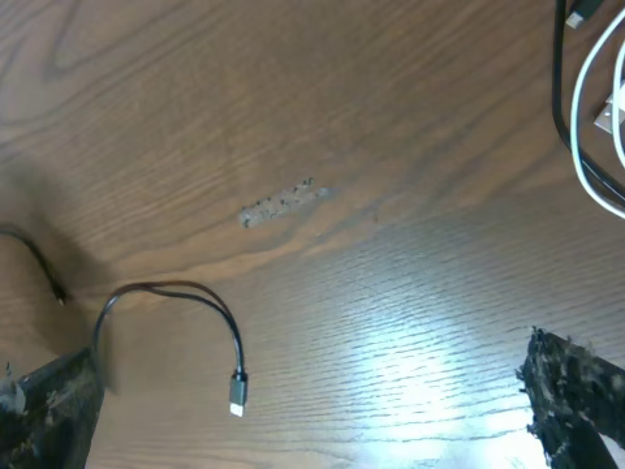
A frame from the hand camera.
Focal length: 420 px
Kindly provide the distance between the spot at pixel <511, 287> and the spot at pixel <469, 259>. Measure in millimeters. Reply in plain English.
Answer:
The vector from the spot at pixel <511, 287> to the spot at pixel <469, 259> has a length of 31 mm.
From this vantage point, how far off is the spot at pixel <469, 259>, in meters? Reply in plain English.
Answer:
The camera is separated from the spot at pixel <469, 259> by 0.282 m.
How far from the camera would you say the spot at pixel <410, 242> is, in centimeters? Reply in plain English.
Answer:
The spot at pixel <410, 242> appears at a camera distance of 29.5 cm.
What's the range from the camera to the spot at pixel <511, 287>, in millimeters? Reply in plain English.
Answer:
The spot at pixel <511, 287> sits 275 mm from the camera.
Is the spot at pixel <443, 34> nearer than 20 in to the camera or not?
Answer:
yep
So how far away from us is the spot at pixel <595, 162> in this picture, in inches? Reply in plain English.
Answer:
The distance from the camera to the spot at pixel <595, 162> is 9.5 in.
